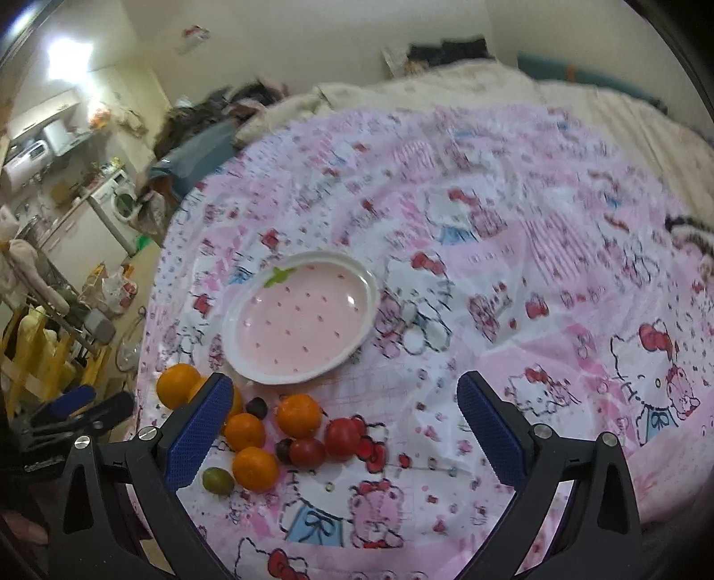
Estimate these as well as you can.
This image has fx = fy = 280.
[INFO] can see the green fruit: Yes.
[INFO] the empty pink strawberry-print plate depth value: 33.8 centimeters.
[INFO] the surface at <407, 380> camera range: 23.5 centimeters.
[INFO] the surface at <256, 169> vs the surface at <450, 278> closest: The surface at <450, 278>.
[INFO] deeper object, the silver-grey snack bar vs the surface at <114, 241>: Silver-grey snack bar not found.
